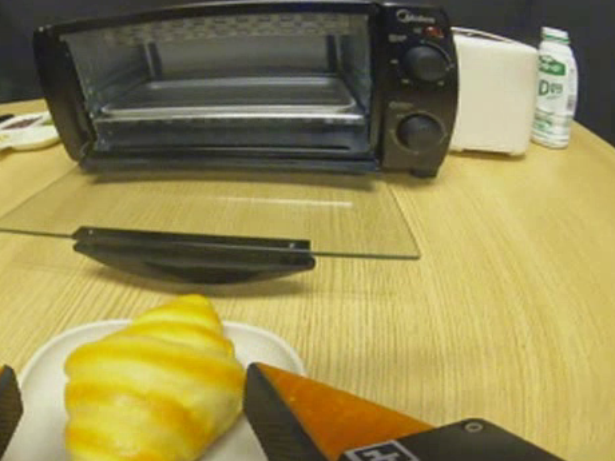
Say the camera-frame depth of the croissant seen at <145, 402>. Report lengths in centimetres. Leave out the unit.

13.7

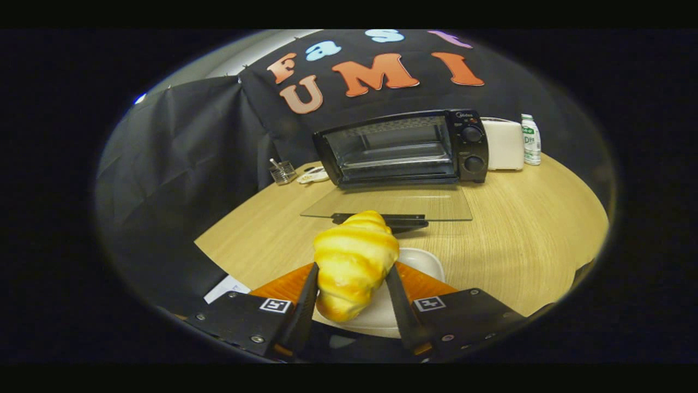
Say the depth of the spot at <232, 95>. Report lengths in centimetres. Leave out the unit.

79.0

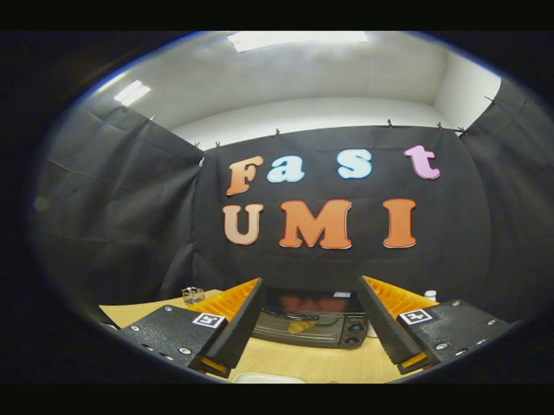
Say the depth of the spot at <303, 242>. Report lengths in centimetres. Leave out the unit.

97.0

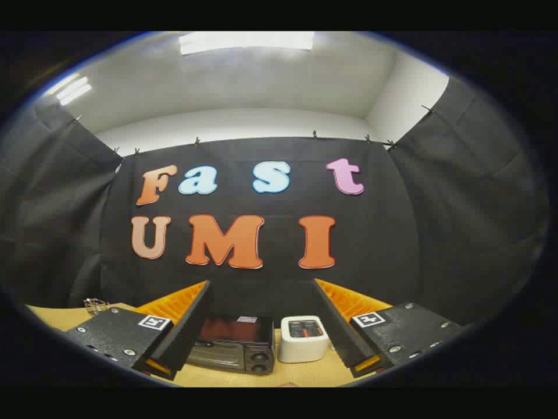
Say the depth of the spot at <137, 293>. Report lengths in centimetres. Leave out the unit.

76.4

